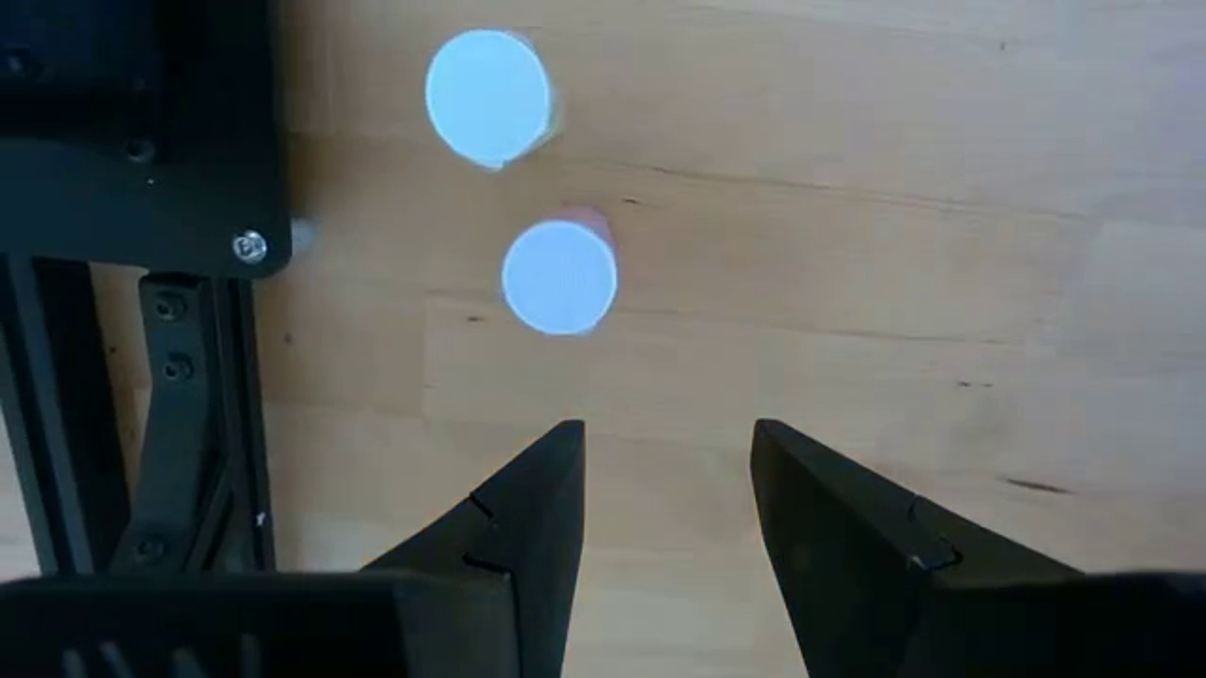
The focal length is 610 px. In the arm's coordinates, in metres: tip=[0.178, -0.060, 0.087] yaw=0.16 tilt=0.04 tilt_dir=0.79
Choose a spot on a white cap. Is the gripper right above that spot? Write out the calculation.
White cap: pixel (492, 104)
Going straight down, the gripper lands at: (629, 304)
Gap right in the picture ~ -0.033 m
Gap up in the picture ~ 0.061 m
Picture right, in the arm's axes = (cos(yaw), sin(yaw)) = (cos(0.16), sin(0.16)) = (0.987, 0.159)
Picture up, in the arm's axes = (-sin(yaw), cos(yaw)) = (-0.159, 0.987)
Move = gap right * picture right + gap up * picture up = -0.033 * (0.987, 0.159) + 0.061 * (-0.159, 0.987) = (-0.042, 0.055) m
Target = tip + move = (0.178, -0.060) + (-0.042, 0.055) = (0.136, -0.005) m
Distance to move = sqrt((-0.042)**2 + 0.055**2) = 0.069 m
Lined up (within 0.02 m)? 0.069 >= 0.02, so no
